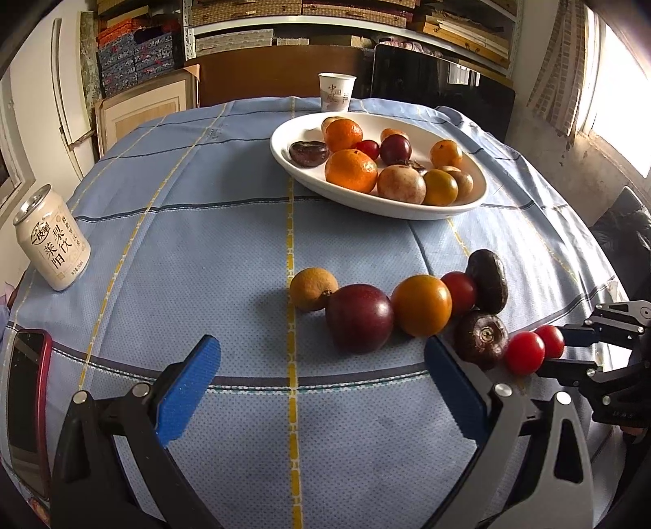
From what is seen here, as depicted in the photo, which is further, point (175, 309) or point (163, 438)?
point (175, 309)

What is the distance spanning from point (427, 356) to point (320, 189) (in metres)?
0.151

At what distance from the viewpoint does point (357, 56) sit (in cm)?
91.0

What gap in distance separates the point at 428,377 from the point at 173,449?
0.512ft

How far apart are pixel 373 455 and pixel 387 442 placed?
10mm

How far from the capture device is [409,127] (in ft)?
1.082

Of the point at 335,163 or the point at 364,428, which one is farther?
the point at 335,163

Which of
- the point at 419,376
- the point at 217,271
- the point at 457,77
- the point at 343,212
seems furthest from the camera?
the point at 457,77

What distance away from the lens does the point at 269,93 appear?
100.8 centimetres

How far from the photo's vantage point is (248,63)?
87.5 centimetres

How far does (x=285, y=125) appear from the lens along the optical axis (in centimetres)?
27.6

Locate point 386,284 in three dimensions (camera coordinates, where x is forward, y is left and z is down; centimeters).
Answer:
(17.6, -4.7, 1.1)

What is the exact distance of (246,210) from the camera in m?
0.219

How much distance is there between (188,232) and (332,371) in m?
0.167

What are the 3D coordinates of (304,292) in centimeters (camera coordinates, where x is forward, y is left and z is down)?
(14.6, 1.0, 1.4)

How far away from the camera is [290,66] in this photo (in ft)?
3.026

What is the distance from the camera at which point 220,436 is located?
0.104 m
